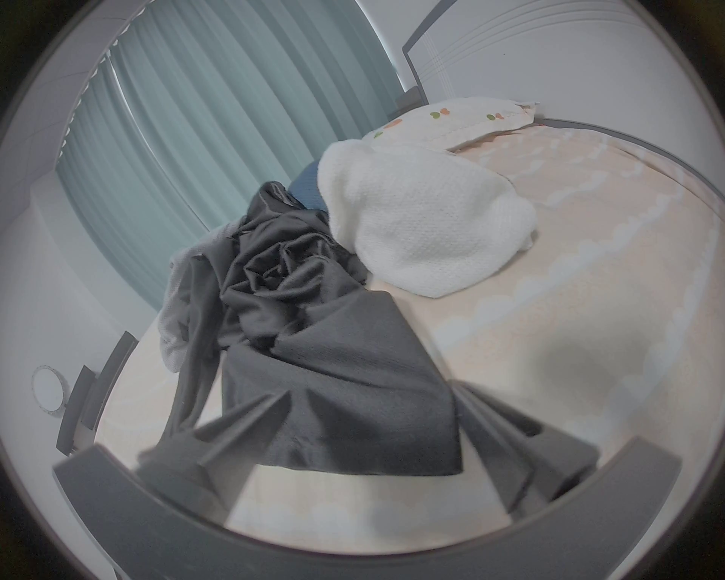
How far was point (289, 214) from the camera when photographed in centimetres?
18.8

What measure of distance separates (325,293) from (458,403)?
107 mm

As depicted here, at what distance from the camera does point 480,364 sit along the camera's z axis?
0.081m

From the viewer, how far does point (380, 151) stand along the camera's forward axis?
0.115 metres

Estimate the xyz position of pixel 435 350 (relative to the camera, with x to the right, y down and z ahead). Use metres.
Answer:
(0.039, 0.032, 0.098)

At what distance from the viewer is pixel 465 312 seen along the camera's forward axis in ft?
0.340

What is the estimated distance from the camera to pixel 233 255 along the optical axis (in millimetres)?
204

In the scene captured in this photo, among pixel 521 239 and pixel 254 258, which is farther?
pixel 254 258

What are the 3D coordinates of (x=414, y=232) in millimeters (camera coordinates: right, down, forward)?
(32, -35, 113)

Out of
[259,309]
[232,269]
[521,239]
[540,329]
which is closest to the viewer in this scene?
[540,329]

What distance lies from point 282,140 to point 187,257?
4.011 feet

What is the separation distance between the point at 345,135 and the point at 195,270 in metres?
1.296

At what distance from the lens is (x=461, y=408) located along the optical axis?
0.072 m

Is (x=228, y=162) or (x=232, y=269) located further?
(x=228, y=162)

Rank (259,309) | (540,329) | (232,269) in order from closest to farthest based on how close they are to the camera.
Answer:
1. (540,329)
2. (259,309)
3. (232,269)

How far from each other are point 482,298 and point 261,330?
0.498 feet

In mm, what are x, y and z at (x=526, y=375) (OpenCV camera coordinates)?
(73, 38, 66)

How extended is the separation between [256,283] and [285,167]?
129.8cm

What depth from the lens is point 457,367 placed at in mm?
86

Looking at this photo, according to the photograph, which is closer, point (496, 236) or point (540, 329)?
point (540, 329)

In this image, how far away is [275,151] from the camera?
40.78 inches

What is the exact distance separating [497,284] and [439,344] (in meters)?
0.052

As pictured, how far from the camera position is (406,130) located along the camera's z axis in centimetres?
34.2
